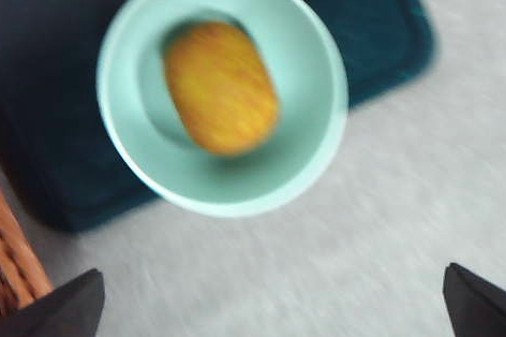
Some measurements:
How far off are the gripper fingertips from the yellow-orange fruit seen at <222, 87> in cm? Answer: 15.3
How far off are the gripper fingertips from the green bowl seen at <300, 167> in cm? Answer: 14.1
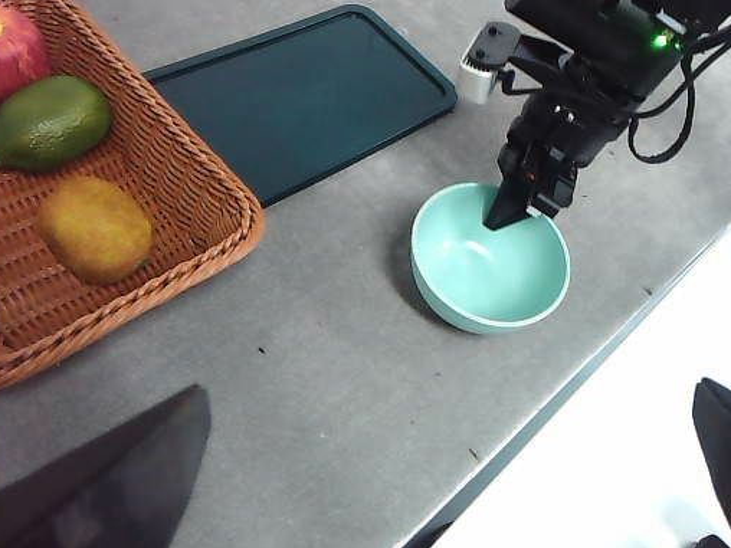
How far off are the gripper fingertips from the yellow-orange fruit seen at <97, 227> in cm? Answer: 35.7
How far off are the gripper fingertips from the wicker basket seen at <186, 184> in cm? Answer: 38.5
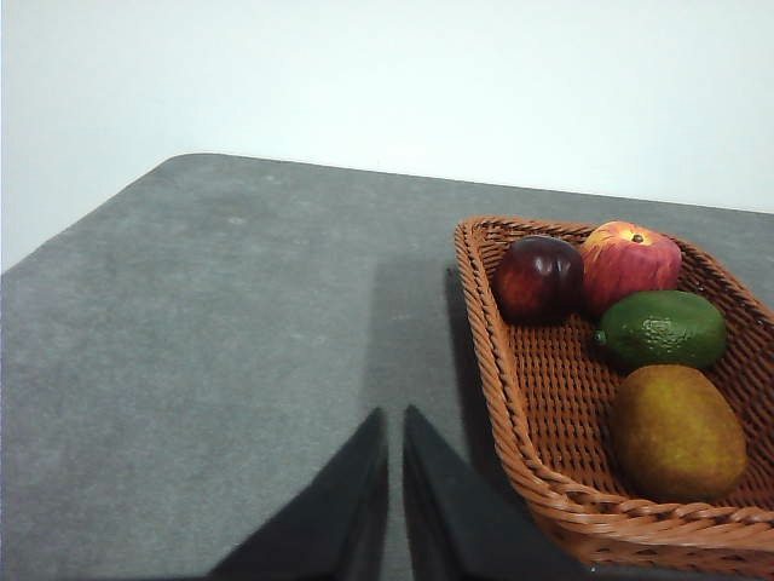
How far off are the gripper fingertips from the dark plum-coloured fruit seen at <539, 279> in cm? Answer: 27.2
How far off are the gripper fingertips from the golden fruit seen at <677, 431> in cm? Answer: 19.3
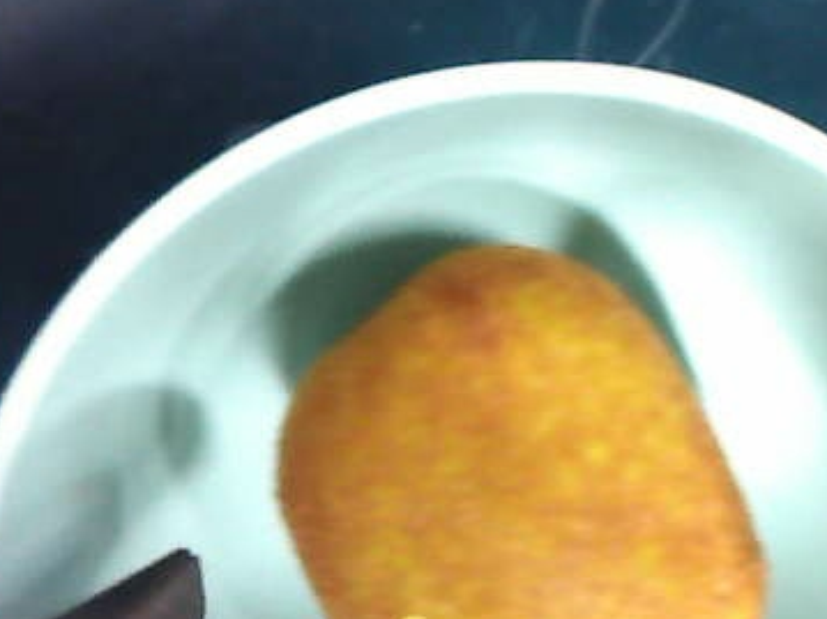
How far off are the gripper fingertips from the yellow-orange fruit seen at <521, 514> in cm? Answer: 1.0
